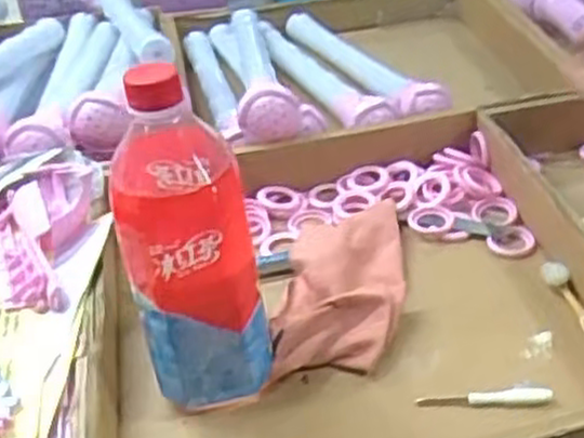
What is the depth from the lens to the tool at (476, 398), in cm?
53.5
